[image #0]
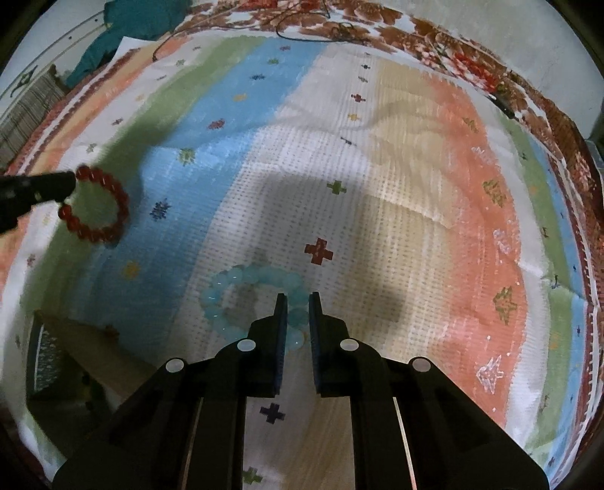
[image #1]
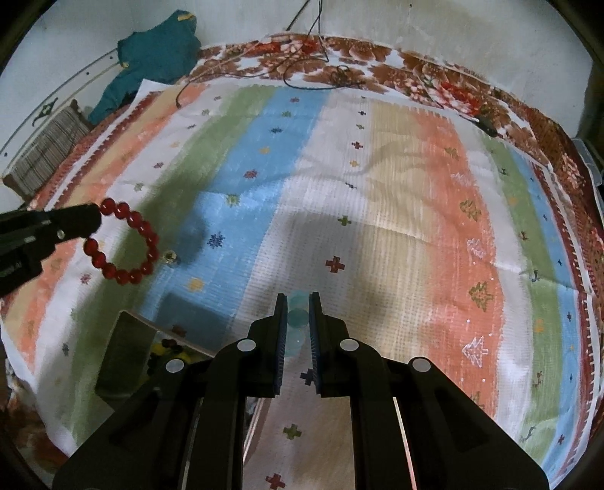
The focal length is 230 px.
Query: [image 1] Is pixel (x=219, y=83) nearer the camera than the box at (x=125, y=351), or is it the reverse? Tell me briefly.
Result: The box at (x=125, y=351), by the look of it.
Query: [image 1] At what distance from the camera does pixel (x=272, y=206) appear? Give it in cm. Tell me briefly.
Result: About 28.4 centimeters from the camera.
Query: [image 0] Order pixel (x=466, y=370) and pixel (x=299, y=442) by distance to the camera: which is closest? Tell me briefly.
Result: Pixel (x=299, y=442), it seems.
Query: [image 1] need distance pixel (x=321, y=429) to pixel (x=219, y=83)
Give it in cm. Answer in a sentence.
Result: They're about 75.9 centimeters apart.
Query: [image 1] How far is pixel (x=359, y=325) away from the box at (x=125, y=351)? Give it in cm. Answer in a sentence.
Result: That's roughly 22.8 centimeters.
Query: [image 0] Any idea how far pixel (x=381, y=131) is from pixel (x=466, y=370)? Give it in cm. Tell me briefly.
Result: About 24.6 centimeters.
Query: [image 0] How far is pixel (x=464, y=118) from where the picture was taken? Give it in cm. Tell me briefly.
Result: 26.3 centimeters or so.
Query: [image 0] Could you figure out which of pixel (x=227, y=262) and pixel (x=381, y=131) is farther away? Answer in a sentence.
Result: That's pixel (x=381, y=131).
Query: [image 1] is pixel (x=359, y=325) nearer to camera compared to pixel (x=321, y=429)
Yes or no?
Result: no
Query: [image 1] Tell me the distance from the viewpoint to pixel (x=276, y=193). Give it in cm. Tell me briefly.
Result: Depth: 29.2 centimeters.
